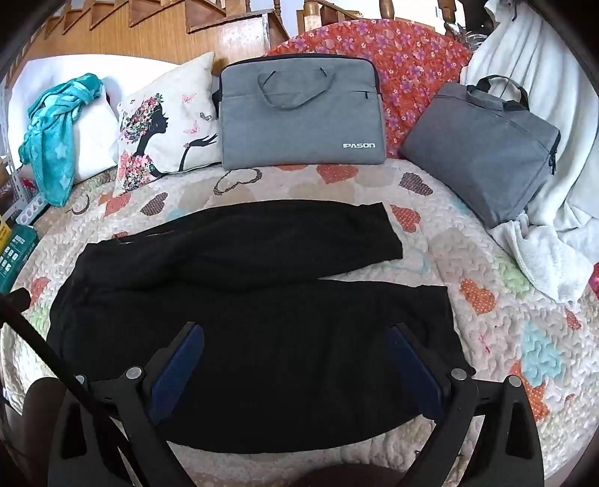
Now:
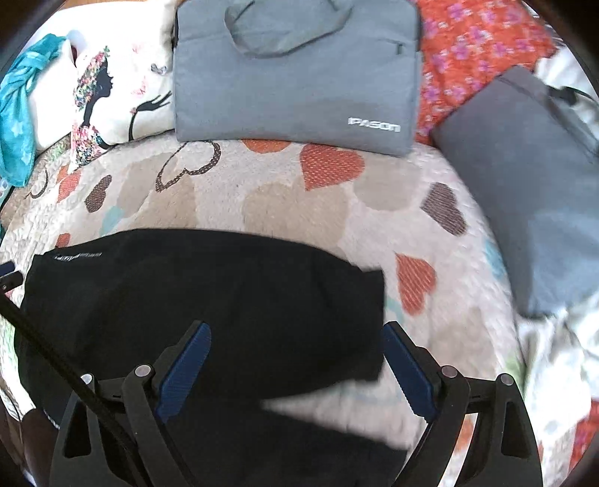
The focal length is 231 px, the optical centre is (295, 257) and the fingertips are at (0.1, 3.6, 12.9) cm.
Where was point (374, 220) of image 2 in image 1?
[372, 192]
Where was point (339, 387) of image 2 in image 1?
[379, 264]
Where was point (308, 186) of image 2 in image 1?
[327, 182]
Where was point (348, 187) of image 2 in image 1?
[351, 180]
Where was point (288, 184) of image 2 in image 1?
[314, 182]
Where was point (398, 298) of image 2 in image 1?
[398, 223]
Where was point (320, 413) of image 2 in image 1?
[373, 277]
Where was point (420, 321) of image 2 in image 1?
[417, 235]
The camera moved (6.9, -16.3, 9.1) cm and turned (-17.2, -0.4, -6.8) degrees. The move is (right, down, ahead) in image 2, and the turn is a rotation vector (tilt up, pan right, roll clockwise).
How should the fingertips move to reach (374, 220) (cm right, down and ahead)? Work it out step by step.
In image 1: (372, 192)
Lens distortion: small
Without the rotation = (372, 192) rotated by (17.2, 0.4, 6.8) degrees = (397, 119)
Disparity in y = 119 − 220 = -101 px
Pixels from centre = 119 − 257 = -138 px
Depth = (focal length × move down − pixels from centre × move ahead) / disparity = (231 × (-16.3) − (-138) × 9.1) / (-101) = (-3765.3 − (-1255.8)) / (-101) = -2509.5 / (-101) = 24.8 cm
Right of the camera ≈ 8.9 cm
Down from the camera ≈ -4.2 cm
Offset = (right, down, depth) − fingertips = (8.9, -4.2, 24.8) − (0.1, 3.6, 12.9) = (8.8, -7.8, 11.9) cm
Between the fingers? no
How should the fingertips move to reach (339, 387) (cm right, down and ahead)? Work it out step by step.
In image 1: (379, 264)
Lens distortion: too large to triangulate
Estimated depth ≈ 16.7 cm
Right of the camera ≈ 3.6 cm
Down from the camera ≈ 10.8 cm
Offset = (right, down, depth) − fingertips = (3.6, 10.8, 16.7) − (0.1, 3.6, 12.9) = (3.5, 7.2, 3.8) cm
Between the fingers? no
